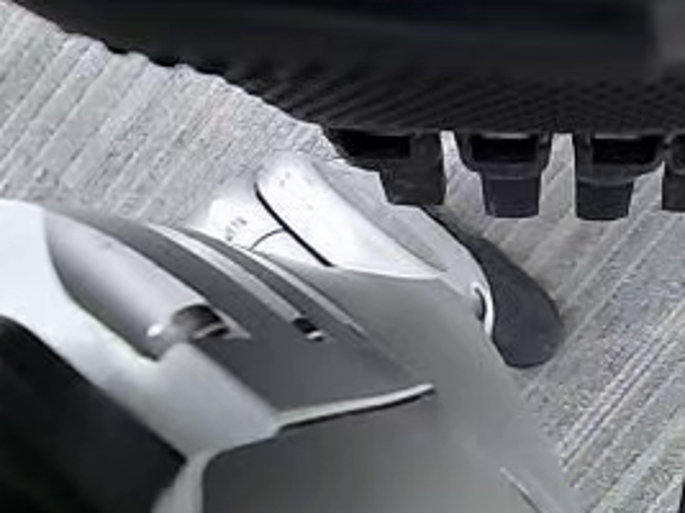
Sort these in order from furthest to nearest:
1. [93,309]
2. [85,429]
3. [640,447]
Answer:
[640,447] > [93,309] > [85,429]

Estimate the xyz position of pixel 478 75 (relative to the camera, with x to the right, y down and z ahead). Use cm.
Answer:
(1.3, -1.7, 7.2)

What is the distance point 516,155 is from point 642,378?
484 millimetres

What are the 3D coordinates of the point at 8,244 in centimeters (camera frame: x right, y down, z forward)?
(-4.5, -0.1, 12.5)

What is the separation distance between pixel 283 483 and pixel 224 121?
1.894 ft

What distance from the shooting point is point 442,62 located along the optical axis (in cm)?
6.9

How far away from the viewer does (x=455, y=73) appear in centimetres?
7.2

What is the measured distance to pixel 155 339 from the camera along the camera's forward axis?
0.104 metres

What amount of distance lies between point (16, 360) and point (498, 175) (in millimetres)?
91

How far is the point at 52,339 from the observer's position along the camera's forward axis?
0.100 metres

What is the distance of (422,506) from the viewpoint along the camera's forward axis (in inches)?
3.64

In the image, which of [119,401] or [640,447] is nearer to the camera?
[119,401]

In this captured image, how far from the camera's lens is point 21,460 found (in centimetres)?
7.3

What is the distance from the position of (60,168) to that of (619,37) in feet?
2.161

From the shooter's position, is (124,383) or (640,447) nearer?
(124,383)

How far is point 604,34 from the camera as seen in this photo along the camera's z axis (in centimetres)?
5.9

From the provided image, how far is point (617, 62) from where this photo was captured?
6.3 centimetres

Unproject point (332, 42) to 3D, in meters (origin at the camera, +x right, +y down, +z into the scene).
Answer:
(0.000, -0.018, 0.068)

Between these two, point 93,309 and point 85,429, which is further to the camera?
point 93,309

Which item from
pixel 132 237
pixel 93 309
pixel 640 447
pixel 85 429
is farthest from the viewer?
pixel 640 447

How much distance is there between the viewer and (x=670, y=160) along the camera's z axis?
0.376ft

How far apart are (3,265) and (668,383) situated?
526 millimetres
